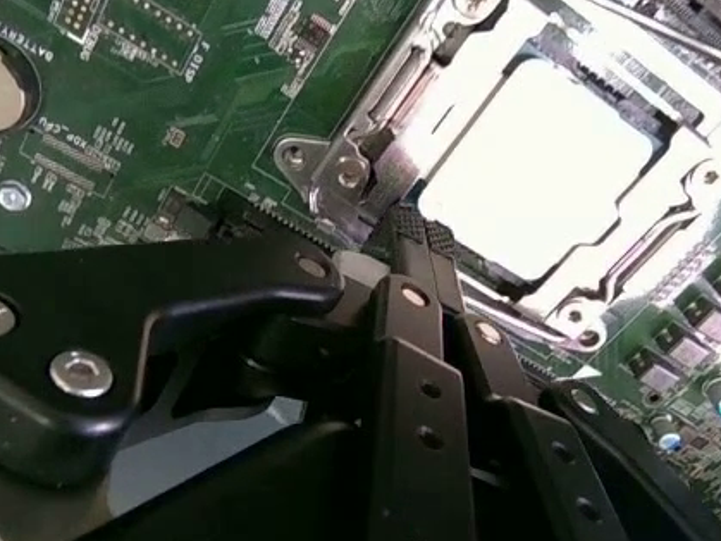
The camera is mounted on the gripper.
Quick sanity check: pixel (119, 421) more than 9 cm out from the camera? no
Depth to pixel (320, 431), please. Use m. About 0.085 m.
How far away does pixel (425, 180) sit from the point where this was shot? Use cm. Looks like 15.7 cm.
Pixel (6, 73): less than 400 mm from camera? yes
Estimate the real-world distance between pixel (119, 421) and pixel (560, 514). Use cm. The distance is about 5.0 cm.
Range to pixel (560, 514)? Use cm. Its depth is about 7.8 cm.
